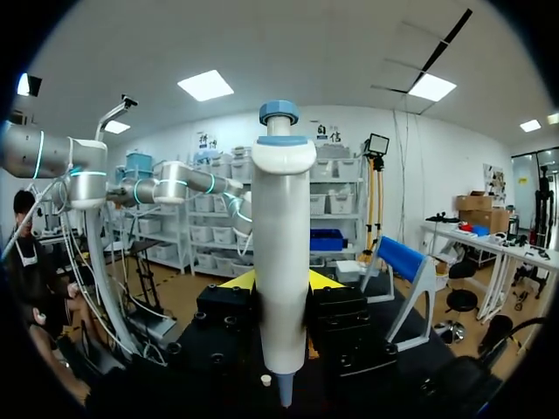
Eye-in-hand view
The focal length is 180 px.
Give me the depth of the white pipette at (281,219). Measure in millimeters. About 71 mm
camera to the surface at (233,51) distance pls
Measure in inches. About 52.5 in
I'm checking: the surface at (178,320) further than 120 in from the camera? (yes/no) No
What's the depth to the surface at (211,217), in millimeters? About 2799 mm
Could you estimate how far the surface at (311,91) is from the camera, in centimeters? About 221.4 cm
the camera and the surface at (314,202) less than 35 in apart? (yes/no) No
